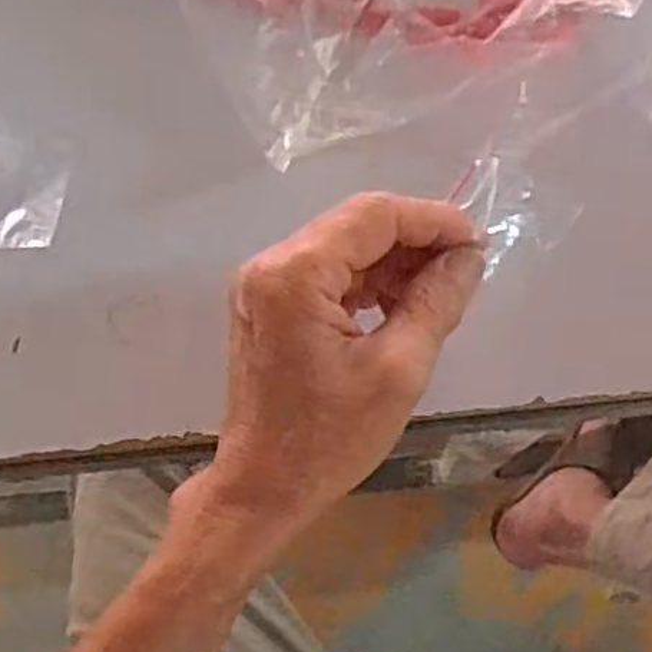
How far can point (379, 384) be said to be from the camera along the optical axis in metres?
0.30

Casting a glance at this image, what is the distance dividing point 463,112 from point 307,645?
36.7 cm

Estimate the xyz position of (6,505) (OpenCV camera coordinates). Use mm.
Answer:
(-379, 215, 1060)

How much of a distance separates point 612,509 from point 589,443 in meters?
0.13

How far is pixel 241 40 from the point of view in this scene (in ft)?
1.36

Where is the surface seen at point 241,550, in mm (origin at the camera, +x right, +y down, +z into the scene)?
(-29, 78, 304)

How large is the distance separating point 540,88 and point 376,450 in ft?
0.62

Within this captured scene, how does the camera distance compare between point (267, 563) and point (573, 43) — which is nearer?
point (267, 563)

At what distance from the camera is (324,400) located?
11.72 inches

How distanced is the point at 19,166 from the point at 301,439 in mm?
215

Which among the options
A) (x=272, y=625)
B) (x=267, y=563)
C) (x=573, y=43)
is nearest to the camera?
(x=267, y=563)

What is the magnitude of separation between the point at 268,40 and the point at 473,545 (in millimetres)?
801

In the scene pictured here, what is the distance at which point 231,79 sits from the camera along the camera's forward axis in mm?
419

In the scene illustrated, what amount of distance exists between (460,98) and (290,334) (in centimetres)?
16.2

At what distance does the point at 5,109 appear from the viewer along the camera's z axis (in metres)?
0.42

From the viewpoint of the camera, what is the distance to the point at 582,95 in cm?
39.8

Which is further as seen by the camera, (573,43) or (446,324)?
(573,43)

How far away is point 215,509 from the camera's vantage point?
311mm

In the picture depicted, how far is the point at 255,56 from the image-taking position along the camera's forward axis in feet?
1.36

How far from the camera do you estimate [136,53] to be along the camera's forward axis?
45.7cm

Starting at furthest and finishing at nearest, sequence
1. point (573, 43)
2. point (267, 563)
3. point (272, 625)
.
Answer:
point (272, 625) → point (573, 43) → point (267, 563)

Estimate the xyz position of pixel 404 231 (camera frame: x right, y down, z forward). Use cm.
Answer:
(2.8, -3.3, 32.0)
